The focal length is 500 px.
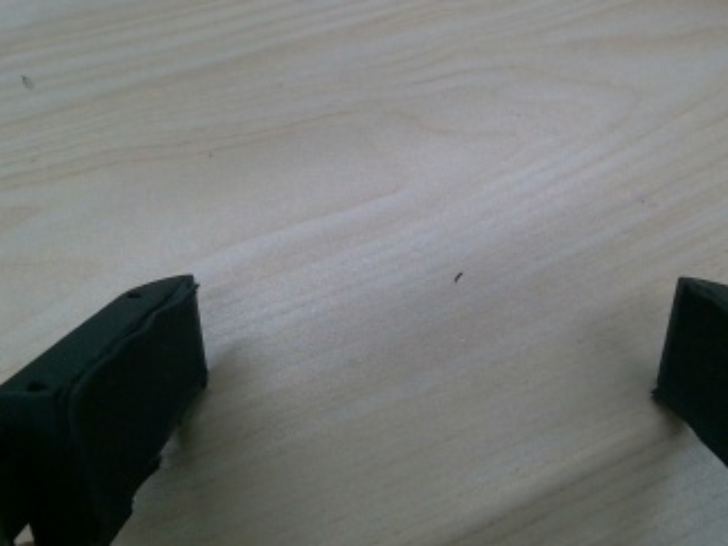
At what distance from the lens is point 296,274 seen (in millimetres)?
111

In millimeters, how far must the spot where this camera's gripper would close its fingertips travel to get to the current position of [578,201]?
44

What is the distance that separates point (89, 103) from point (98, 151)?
0.059 ft

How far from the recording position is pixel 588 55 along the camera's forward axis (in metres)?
0.137

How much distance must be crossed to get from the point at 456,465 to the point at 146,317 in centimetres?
6.0

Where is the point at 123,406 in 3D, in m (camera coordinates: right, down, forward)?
(-0.033, 0.018, 0.068)

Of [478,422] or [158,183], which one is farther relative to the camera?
[158,183]

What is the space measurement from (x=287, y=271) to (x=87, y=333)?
0.047 metres

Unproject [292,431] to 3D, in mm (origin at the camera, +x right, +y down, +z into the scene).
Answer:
(-14, 31, 96)

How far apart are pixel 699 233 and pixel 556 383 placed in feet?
0.171

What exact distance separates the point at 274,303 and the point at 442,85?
0.076m

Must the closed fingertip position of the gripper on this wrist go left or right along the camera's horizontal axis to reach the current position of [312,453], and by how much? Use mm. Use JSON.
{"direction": "left", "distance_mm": 24}

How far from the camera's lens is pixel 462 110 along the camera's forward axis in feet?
0.427

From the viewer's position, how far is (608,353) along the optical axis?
9.9cm

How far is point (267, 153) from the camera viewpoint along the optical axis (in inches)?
4.97

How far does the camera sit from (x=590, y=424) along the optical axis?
9.3 cm

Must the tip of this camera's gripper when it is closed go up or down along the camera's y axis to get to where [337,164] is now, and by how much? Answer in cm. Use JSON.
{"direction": "up", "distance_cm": 3.4}

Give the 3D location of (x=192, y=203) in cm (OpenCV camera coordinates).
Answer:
(-4.1, -1.7, 12.0)

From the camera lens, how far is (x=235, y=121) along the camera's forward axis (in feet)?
0.431

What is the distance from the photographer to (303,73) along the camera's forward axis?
138 mm

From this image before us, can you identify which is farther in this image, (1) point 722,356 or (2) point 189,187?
(2) point 189,187

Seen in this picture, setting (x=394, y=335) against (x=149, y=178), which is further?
(x=149, y=178)

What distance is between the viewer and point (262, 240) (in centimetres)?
11.5

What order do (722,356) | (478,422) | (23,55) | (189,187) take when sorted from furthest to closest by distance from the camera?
(23,55), (189,187), (478,422), (722,356)

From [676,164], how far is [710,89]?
3.0 cm

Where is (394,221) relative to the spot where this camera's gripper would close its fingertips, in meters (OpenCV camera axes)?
(-0.008, -0.020, 0.003)

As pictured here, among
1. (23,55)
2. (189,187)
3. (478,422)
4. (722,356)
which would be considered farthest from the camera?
(23,55)
